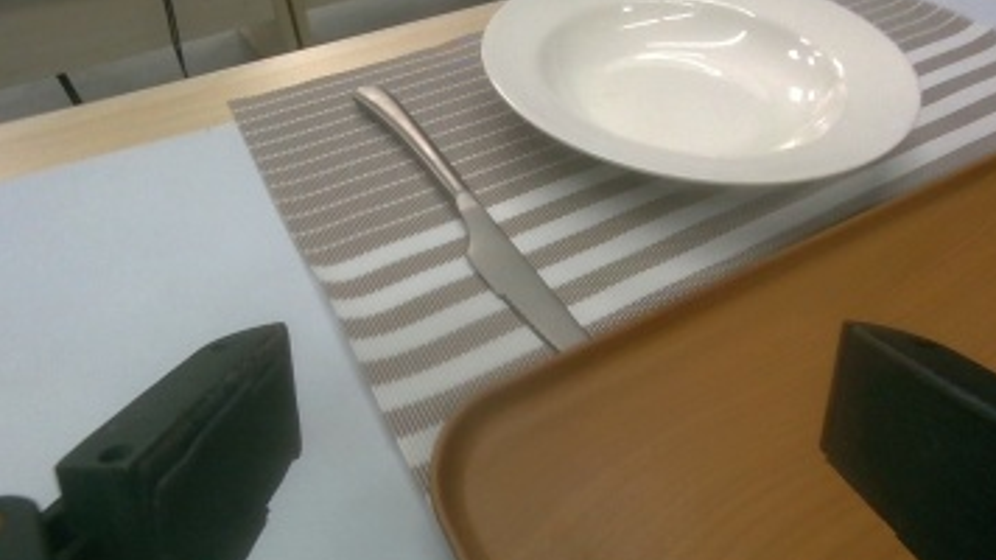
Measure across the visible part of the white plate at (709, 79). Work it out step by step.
Physical size ≈ 20.2 cm
Opposite edges: (491, 79), (916, 79)
Size in pixels = 916 - 491 = 425 px
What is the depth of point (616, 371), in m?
0.216
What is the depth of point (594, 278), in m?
0.251
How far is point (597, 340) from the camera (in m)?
0.215
